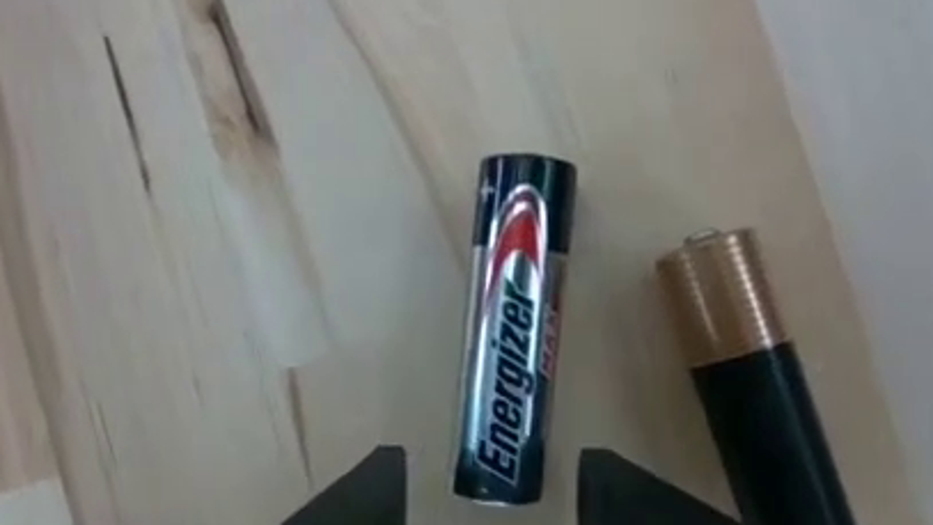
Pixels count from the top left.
Of the Energizer battery seen at (x=526, y=182) or the copper-and-black battery seen at (x=741, y=354), which would a right-moving sweep hit last? -> the copper-and-black battery
If a cursor that belongs on the Energizer battery seen at (x=526, y=182) sat on the copper-and-black battery seen at (x=741, y=354) instead, which way would it be off, right or left? -> right
